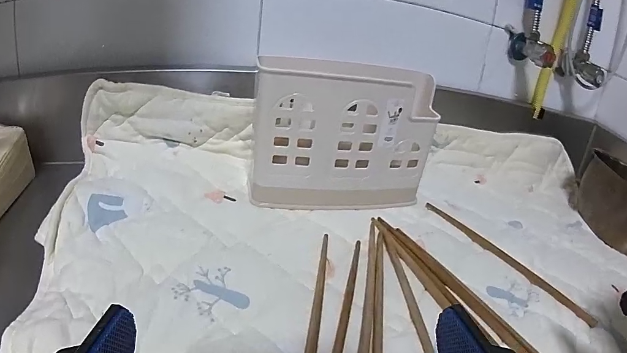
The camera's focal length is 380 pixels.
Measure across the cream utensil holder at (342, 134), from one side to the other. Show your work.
True span ≈ 15.6 cm
Edge pixels: (340, 209), (350, 62)
Span in pixels = √((350 − 340)² + (209 − 62)²) = 147 px
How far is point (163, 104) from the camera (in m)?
0.404
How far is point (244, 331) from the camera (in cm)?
25.1
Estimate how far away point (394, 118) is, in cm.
35.0
